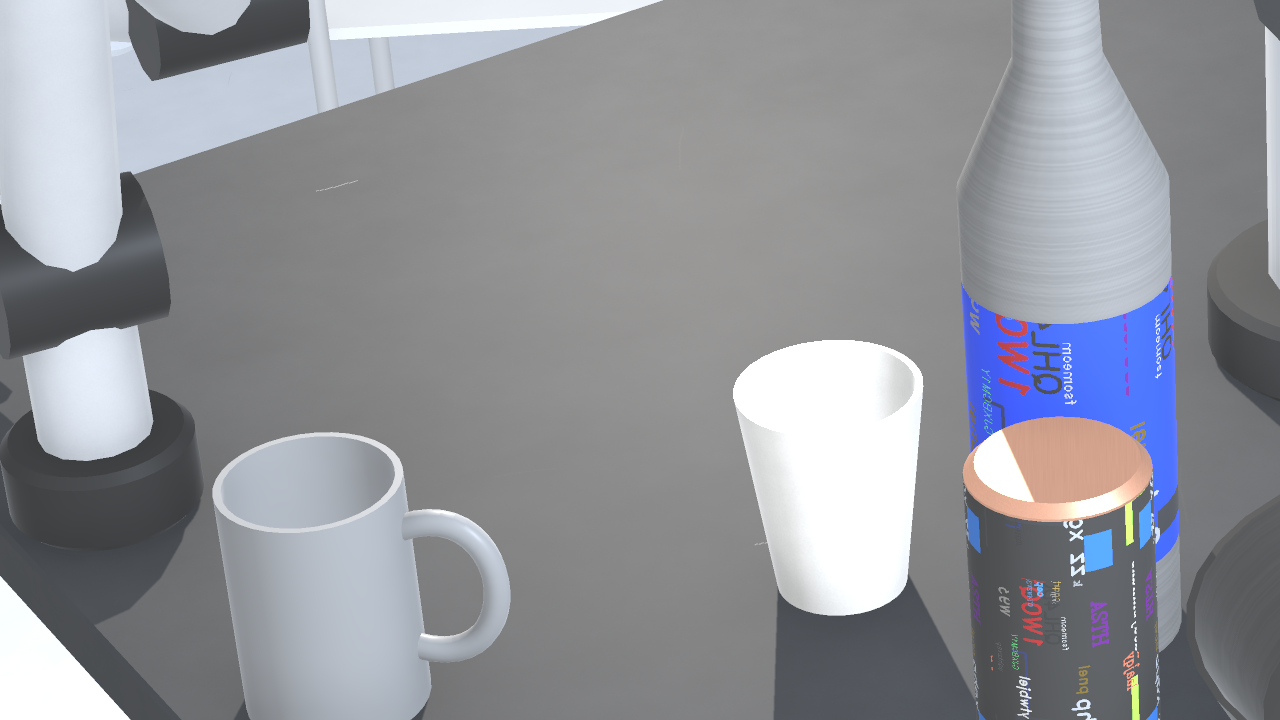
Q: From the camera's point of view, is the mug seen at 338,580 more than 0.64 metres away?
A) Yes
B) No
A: A) Yes
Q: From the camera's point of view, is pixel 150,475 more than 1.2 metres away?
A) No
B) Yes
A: B) Yes
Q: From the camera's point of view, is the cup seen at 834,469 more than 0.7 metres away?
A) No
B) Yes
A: B) Yes
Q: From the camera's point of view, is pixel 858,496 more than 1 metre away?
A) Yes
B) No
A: A) Yes
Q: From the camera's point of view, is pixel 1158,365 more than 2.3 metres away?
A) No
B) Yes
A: A) No
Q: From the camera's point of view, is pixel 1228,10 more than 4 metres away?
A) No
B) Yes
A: A) No
